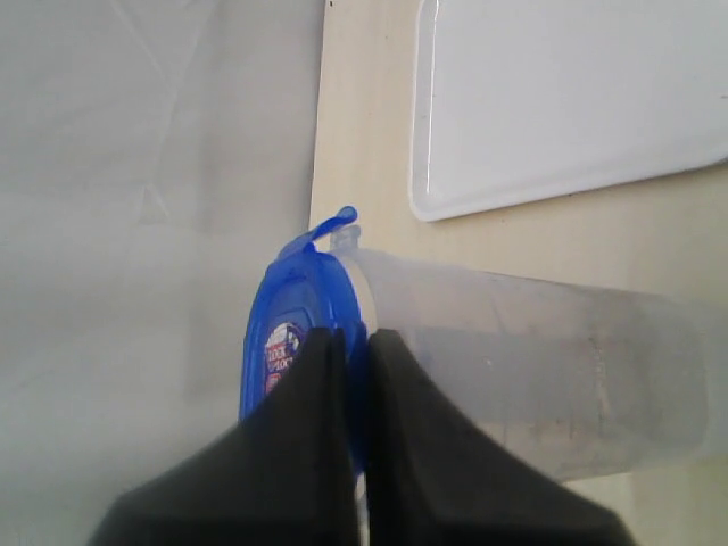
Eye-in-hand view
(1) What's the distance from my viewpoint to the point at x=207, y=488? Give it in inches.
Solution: 2.4
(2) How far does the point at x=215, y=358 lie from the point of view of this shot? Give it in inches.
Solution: 24.1
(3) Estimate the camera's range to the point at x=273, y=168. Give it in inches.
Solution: 25.7
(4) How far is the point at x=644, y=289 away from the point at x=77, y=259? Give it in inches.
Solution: 20.1
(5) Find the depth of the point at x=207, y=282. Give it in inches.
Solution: 24.1
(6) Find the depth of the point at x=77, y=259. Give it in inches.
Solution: 22.1
